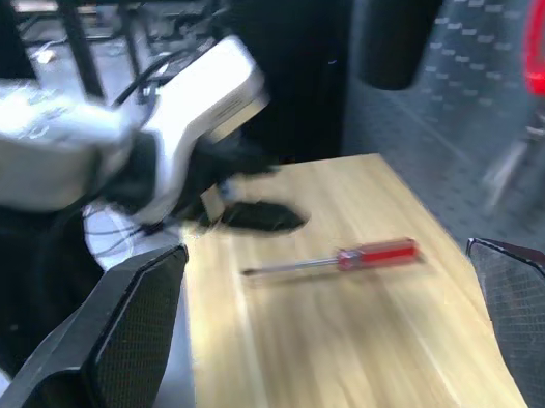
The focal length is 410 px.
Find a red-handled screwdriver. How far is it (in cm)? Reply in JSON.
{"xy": [402, 252], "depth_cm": 40.2}
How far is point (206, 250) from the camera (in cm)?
42.6
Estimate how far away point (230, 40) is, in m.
0.22
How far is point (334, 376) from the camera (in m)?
0.31
